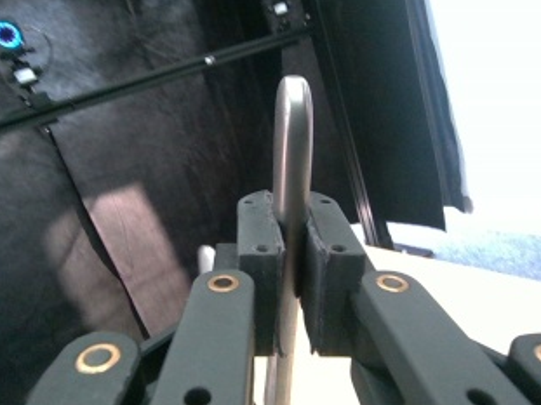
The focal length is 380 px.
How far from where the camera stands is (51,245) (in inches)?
42.98

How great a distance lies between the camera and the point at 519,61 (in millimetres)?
1531

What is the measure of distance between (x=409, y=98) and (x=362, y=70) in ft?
0.68

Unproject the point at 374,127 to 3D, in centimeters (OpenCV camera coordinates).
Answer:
(40.3, -29.1, 149.0)

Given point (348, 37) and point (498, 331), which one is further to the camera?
point (348, 37)

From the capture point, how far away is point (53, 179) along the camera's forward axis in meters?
1.08

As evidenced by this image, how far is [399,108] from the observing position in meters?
1.39

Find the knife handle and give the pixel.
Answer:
(293, 157)

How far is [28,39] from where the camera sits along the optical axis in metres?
1.02

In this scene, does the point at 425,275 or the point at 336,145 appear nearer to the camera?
the point at 425,275

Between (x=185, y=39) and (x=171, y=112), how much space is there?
0.823ft

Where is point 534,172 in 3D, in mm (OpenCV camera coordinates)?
(1127, -127, 1663)

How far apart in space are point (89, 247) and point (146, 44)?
2.211 ft

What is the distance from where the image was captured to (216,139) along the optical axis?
1347 millimetres

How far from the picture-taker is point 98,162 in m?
1.15

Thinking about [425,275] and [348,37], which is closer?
[425,275]

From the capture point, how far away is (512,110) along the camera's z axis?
5.338 feet

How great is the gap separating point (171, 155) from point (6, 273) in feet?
1.96
